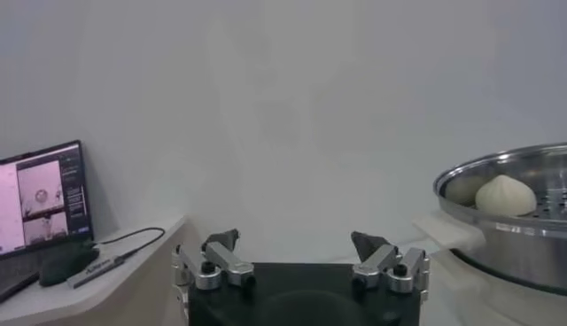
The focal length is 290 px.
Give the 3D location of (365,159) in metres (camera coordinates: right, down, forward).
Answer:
(0.189, -0.012, 0.684)

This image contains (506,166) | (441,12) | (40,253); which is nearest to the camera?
(506,166)

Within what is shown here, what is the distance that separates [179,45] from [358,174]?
20.59 inches

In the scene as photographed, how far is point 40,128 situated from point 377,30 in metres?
0.873

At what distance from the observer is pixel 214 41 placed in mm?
678

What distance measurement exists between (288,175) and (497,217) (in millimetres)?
456

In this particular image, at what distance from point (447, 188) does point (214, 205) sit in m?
0.518

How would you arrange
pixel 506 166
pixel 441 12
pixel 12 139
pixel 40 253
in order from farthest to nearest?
pixel 12 139 > pixel 40 253 > pixel 441 12 > pixel 506 166

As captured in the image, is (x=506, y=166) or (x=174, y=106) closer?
(x=506, y=166)

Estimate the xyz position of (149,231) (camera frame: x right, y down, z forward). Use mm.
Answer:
(-305, 152, 653)

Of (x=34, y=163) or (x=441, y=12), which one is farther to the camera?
(x=34, y=163)

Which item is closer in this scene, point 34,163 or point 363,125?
point 363,125

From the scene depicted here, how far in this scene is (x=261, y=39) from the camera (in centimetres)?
66.7

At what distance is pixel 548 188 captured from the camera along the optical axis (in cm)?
46.0

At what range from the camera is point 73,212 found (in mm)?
722

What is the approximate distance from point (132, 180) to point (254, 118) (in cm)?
35.7

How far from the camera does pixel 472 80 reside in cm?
63.0

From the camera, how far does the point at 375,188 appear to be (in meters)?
0.692

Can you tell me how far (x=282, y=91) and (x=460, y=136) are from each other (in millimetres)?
417

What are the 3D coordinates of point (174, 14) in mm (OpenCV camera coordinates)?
(-258, -350, 678)

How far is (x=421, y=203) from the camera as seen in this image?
0.688 m

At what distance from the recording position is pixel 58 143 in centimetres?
75.2

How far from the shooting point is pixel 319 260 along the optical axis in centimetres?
73.0
